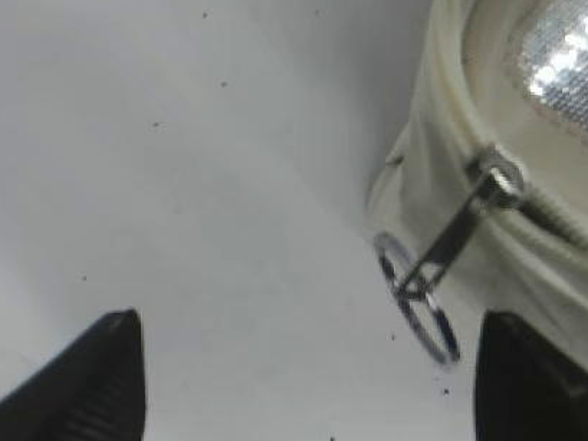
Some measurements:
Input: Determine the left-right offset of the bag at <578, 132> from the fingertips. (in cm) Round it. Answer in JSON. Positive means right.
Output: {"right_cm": 5}
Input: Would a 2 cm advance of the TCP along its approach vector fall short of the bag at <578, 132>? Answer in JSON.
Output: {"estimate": true}
